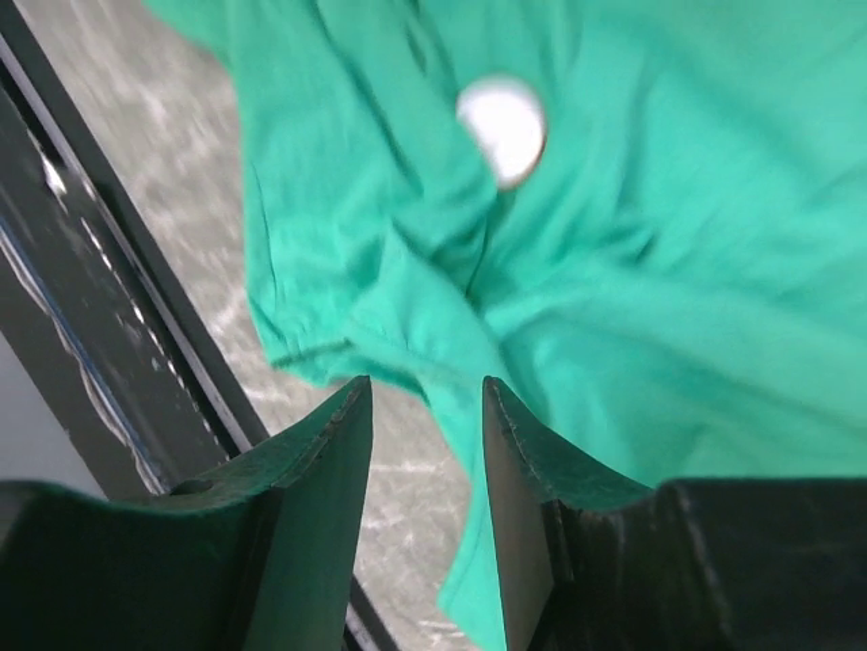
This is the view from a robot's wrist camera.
Operator: Is the small white round disc inside 6.5 centimeters of the manipulator's finger tips?
Robot: no
